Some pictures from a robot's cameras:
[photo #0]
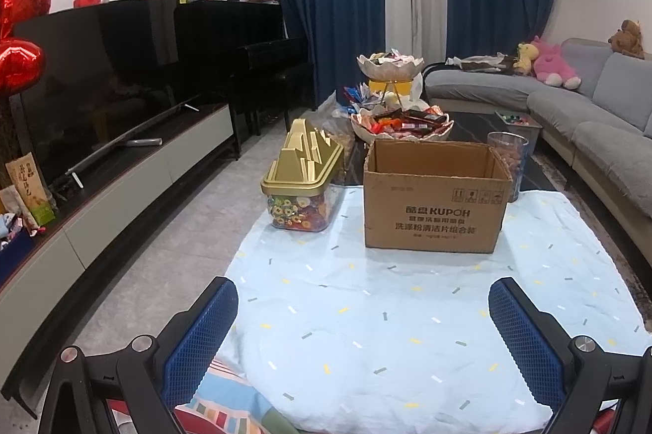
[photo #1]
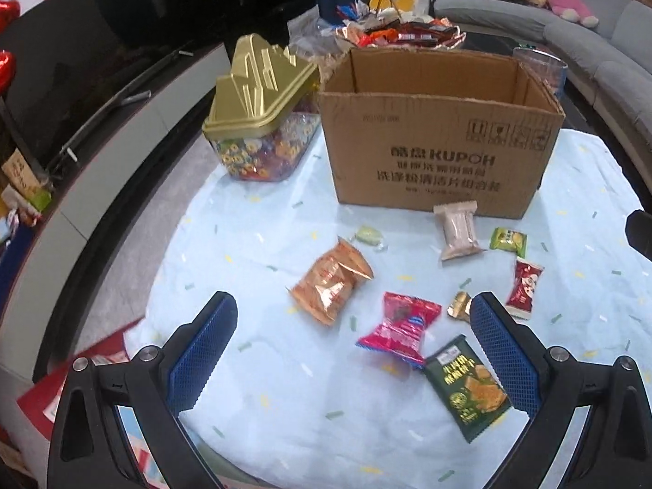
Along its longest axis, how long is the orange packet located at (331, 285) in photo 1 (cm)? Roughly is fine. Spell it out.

Eight centimetres

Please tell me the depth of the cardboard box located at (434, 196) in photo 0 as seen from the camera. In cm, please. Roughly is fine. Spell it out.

Forty-six centimetres

